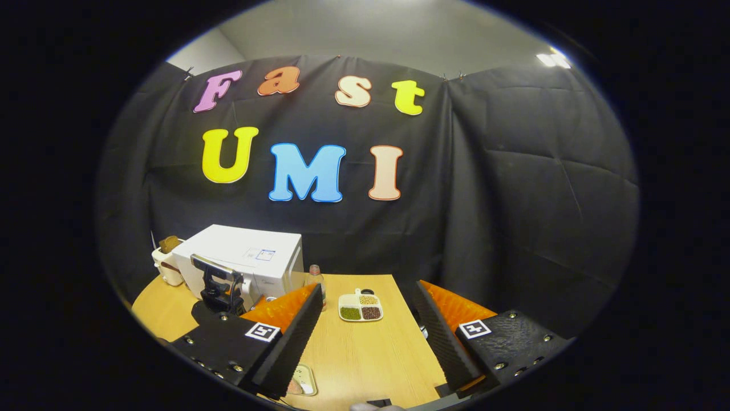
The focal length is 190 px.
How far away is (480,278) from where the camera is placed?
0.621 meters

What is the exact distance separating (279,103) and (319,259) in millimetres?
895

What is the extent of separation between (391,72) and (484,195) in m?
0.891

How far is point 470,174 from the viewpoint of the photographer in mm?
716

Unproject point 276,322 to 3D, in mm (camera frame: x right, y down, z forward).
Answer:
(-52, 75, 78)

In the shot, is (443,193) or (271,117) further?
(443,193)

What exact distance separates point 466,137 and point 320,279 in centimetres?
92.2

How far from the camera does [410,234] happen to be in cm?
92.9

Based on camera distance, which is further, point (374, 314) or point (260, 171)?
point (260, 171)

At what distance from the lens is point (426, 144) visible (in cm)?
85.9

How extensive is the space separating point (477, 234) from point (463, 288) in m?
0.289

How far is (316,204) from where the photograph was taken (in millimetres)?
814

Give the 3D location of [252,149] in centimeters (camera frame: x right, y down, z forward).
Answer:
(-51.9, -31.1, 68.1)

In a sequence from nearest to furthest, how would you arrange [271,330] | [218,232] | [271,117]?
1. [271,330]
2. [218,232]
3. [271,117]

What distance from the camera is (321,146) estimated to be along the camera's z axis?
2.519 feet

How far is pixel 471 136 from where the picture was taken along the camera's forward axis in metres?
0.685

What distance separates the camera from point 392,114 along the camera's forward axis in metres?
0.806

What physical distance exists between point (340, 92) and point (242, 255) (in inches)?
34.93

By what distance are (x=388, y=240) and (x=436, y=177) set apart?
44.2 cm

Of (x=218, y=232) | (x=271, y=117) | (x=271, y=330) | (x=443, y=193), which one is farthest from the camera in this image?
(x=443, y=193)

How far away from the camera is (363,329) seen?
467 mm

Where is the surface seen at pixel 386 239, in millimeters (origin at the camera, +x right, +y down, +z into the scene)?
(109, 172, 909)

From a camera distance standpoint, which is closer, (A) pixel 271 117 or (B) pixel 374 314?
(B) pixel 374 314
